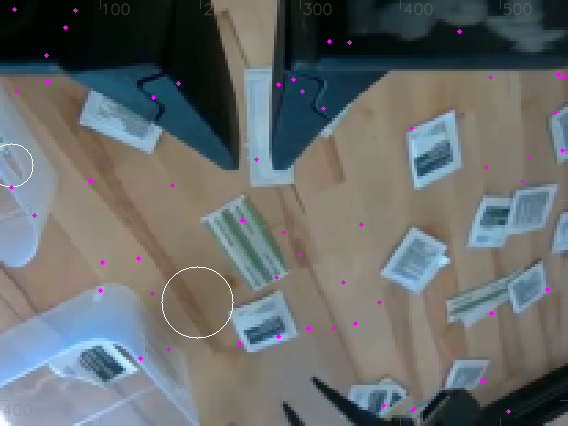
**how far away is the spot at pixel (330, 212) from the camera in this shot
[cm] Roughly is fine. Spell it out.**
Thirty-four centimetres.

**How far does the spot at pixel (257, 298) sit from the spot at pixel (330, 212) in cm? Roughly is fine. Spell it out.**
Ten centimetres.

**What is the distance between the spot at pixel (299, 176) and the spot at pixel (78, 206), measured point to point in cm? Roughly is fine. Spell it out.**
Seventeen centimetres.

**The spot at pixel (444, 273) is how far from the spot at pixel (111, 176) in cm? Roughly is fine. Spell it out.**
Thirty-three centimetres.

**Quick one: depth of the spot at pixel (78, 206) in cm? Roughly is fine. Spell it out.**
Twenty-eight centimetres.

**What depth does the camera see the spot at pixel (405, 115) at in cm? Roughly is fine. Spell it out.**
Thirty-two centimetres.

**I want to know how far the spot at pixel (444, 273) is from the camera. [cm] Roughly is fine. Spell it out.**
Forty centimetres.

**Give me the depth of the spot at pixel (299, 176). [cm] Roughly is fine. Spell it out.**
Thirty-two centimetres.

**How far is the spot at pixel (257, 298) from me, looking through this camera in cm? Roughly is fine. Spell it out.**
Thirty-six centimetres.

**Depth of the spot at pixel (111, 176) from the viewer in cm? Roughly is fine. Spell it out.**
Twenty-eight centimetres.

